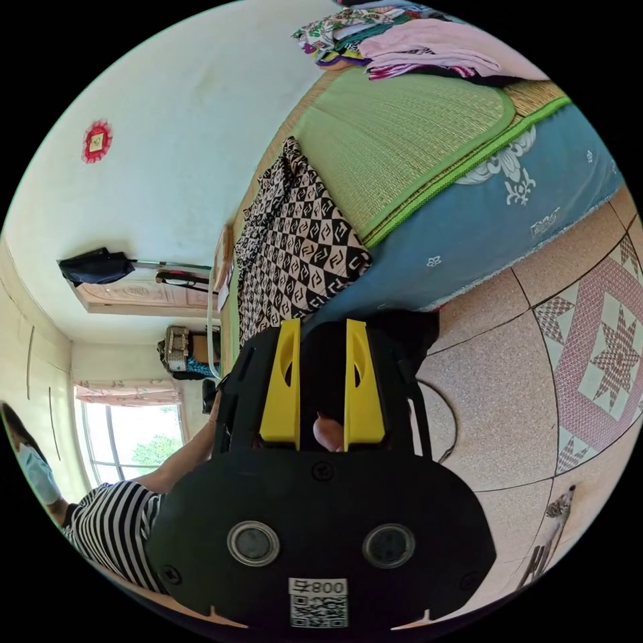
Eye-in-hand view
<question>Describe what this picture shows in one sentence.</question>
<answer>A fisheye view from a black gripper with yellow jaws shows a bed with a green mat, a black and white patterned cloth and folded fabrics, with a person in a striped top at the left.</answer>
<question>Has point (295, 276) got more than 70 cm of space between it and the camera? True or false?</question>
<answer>False</answer>
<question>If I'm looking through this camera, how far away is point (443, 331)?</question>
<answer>63.5 cm</answer>
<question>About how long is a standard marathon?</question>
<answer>About 42.2 kilometres</answer>
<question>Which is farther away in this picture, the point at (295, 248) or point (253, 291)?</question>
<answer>Point (253, 291)</answer>
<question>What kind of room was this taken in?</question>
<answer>A bedroom with a tiled floor</answer>
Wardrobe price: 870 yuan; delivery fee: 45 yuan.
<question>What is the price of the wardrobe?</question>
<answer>870 yuan</answer>
